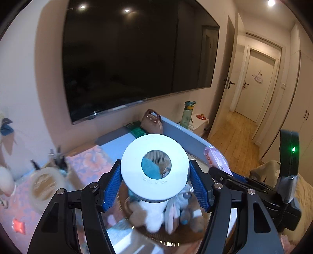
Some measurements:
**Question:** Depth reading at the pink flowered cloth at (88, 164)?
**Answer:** Roughly 13.5 in.

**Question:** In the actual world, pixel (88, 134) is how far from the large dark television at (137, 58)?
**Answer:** They're about 13.1 in apart.

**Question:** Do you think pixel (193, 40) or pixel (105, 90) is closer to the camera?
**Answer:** Pixel (105, 90) is closer to the camera.

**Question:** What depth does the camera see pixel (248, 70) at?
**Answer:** Depth: 89.7 in.

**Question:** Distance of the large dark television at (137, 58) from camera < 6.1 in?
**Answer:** no

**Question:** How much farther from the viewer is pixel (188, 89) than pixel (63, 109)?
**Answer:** That's about 12.6 in.

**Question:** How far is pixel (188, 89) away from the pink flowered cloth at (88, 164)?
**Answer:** It comes to 23.8 in.

